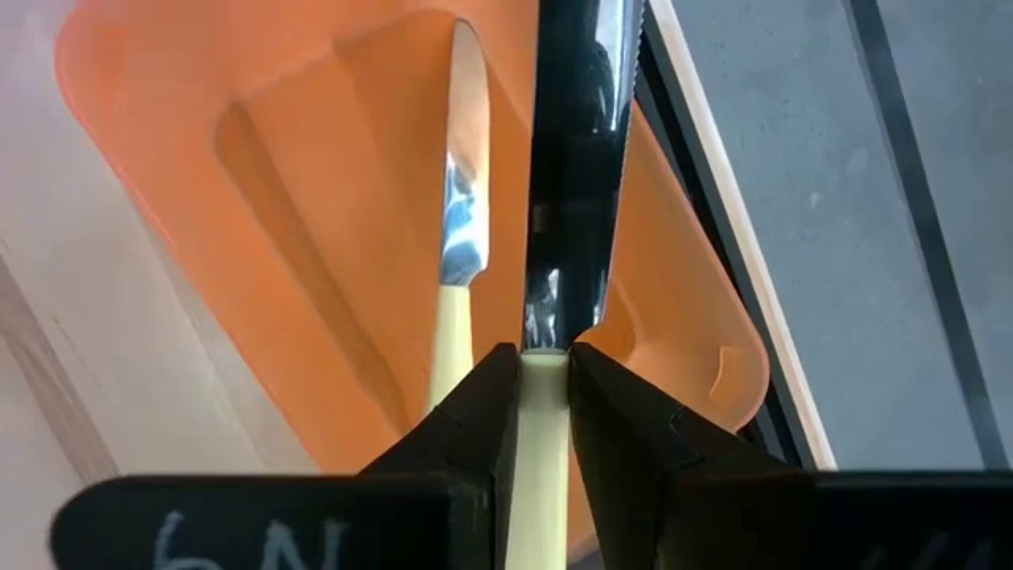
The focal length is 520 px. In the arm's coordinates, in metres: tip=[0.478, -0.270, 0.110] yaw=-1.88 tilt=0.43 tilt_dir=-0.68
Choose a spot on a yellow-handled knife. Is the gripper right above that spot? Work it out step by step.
Yellow-handled knife: pixel (553, 189)
Going straight down, the gripper lands at: (550, 369)
Error right in the picture: about -0.003 m
Error up in the picture: about 0.036 m
Picture right, in the arm's axes = (cos(yaw), sin(yaw)) = (cos(-1.88), sin(-1.88)) = (-0.304, -0.953)
Picture up, in the arm's axes = (-sin(yaw), cos(yaw)) = (0.953, -0.304)
Move = error right * picture right + error up * picture up = -0.003 * (-0.304, -0.953) + 0.036 * (0.953, -0.304) = (0.035, -0.008) m
Goal = tip + move = (0.478, -0.270) + (0.035, -0.008) = (0.513, -0.278) m
Distance to move = sqrt(0.035^2 + (-0.008)^2) = 0.036 m
Lined up (within 0.02 m)? 0.036 >= 0.02, so no
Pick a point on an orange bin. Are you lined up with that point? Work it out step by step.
Orange bin: pixel (238, 174)
Going straight down, the gripper lands at: (550, 369)
Error right in the picture: about -0.094 m
Error up in the picture: about 0.060 m
Picture right, in the arm's axes = (cos(yaw), sin(yaw)) = (cos(-1.88), sin(-1.88)) = (-0.304, -0.953)
Picture up, in the arm's axes = (-sin(yaw), cos(yaw)) = (0.953, -0.304)
Move = error right * picture right + error up * picture up = -0.094 * (-0.304, -0.953) + 0.060 * (0.953, -0.304) = (0.086, 0.071) m
Goal = tip + move = (0.478, -0.270) + (0.086, 0.071) = (0.564, -0.199) m
Distance to move = sqrt(0.086^2 + 0.071^2) = 0.112 m
Lined up (within 0.02 m)? 0.112 >= 0.02, so no
